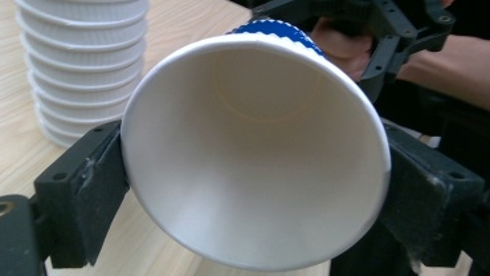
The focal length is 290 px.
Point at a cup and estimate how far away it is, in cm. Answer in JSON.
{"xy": [254, 146], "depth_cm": 11.4}
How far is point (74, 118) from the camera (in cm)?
20.3
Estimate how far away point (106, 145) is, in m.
0.079
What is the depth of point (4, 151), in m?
0.207
